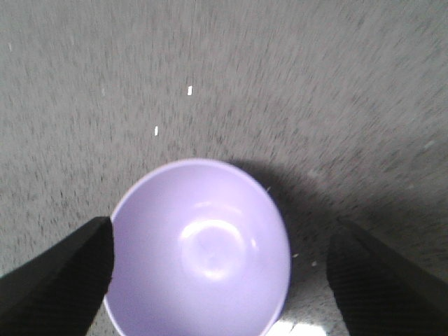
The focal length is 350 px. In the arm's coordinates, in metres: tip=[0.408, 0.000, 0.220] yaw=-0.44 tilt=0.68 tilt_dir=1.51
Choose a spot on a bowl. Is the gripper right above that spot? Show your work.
Bowl: at (203, 266)
Where the gripper would land: (268, 247)
Error right in the image ≈ -0.055 m
Error up in the image ≈ -0.014 m
Image right, in the arm's axes = (cos(yaw), sin(yaw)) = (cos(-0.44), sin(-0.44)) = (0.905, -0.426)
Image up, in the arm's axes = (-sin(yaw), cos(yaw)) = (0.426, 0.905)
Move = error right × image right + error up × image up = -0.055 × (0.905, -0.426) + (-0.014) × (0.426, 0.905) = (-0.056, 0.011) m
New position = tip + move = (0.408, 0.000) + (-0.056, 0.011) = (0.352, 0.011) m
Length of the move = √((-0.056)² + 0.011²) = 0.057 m
Lined up (within 0.02 m)? 0.057 ≥ 0.02, so no
